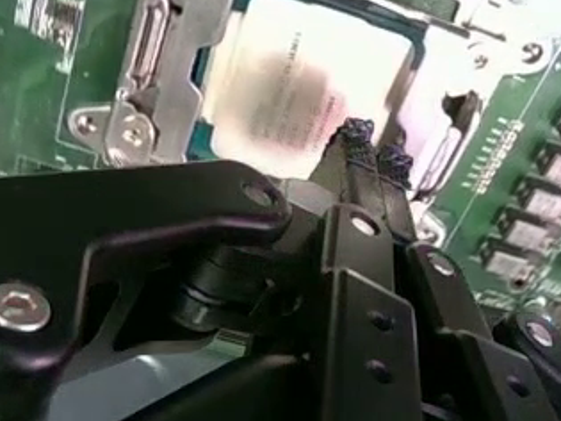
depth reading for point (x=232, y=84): 0.16 m
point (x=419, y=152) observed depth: 0.17 m
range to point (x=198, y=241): 0.10 m
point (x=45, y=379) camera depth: 0.07 m
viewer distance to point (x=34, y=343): 0.07 m
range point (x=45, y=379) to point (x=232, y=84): 0.11 m
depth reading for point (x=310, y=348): 0.09 m
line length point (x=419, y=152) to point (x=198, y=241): 0.09 m
